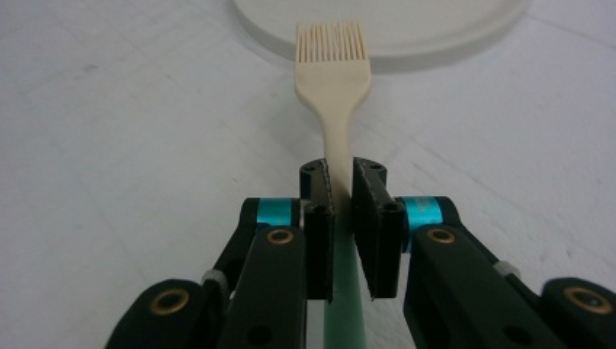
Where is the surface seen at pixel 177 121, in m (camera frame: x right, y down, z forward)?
(-0.070, -0.029, 0.171)

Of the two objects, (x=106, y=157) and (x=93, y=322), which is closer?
(x=93, y=322)

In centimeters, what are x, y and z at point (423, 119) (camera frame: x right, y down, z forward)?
(5.8, -2.7, 15.7)

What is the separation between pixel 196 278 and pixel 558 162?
0.161 meters

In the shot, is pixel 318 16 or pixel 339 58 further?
pixel 318 16

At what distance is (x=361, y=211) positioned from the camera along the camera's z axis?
85 mm

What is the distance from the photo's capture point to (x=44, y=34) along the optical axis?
0.231 metres

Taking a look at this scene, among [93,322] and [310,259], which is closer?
[310,259]

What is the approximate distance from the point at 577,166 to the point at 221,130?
0.165m

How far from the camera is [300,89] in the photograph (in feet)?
0.372

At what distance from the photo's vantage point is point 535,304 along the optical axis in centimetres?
5.5

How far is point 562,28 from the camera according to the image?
0.184 meters

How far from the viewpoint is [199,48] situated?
0.203m

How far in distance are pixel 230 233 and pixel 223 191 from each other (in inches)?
0.84

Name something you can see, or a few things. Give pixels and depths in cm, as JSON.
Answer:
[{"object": "cream plastic brush", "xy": [333, 55], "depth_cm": 12.2}]

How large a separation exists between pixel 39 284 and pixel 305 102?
0.431ft

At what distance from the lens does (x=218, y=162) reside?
15.4 cm

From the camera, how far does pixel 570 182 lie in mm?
132
